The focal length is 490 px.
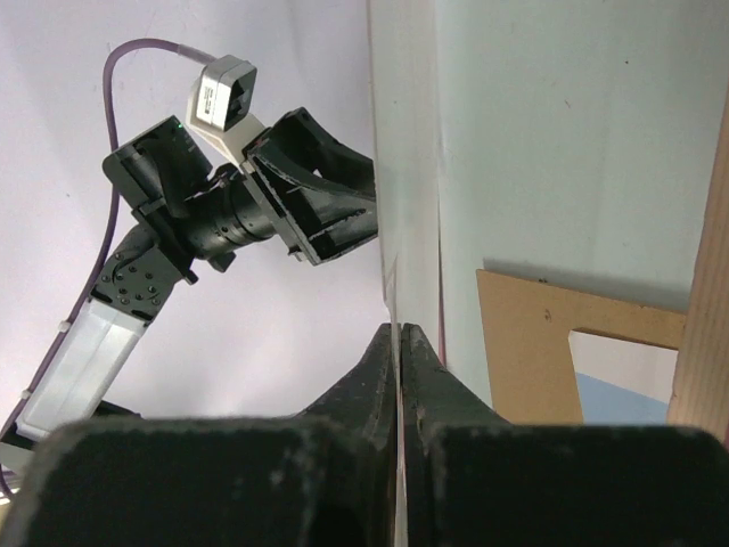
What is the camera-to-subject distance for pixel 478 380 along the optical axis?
0.328 m

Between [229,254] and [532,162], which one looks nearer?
[532,162]

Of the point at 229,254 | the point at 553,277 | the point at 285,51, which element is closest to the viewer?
the point at 553,277

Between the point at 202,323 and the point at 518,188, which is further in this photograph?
the point at 202,323

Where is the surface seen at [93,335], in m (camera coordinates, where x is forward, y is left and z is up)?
(0.453, 0.239, -0.055)

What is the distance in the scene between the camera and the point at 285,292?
33.10 inches

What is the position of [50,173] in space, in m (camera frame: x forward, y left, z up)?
(0.705, 0.430, 0.137)

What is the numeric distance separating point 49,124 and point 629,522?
0.803 meters

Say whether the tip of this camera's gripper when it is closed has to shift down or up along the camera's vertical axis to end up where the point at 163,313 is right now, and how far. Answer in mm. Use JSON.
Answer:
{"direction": "down", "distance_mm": 49}

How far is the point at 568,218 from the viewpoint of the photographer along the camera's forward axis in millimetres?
176

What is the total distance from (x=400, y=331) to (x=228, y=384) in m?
0.848

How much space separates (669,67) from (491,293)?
167mm

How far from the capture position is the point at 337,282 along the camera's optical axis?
84.5 cm

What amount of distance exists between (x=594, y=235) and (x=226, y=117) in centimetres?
28.4

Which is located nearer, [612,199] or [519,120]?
[612,199]

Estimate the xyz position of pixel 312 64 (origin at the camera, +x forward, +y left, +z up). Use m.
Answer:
(0.672, 0.069, 0.284)

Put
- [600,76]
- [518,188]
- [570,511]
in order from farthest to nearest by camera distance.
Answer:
1. [518,188]
2. [600,76]
3. [570,511]

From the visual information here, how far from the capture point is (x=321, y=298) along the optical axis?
0.856m

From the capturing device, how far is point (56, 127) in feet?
2.222

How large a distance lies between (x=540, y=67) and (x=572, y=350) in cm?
10.8

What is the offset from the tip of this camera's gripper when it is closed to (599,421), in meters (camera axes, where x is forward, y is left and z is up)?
(0.017, -0.071, -0.034)

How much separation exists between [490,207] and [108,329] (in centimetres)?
36.1

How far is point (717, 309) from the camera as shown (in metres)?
0.077

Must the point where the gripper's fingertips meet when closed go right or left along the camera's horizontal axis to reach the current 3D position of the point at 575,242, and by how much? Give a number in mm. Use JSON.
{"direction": "right", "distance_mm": 66}

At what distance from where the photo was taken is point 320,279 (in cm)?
83.8

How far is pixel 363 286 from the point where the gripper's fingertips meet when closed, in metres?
0.710

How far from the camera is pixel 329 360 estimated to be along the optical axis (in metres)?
0.925
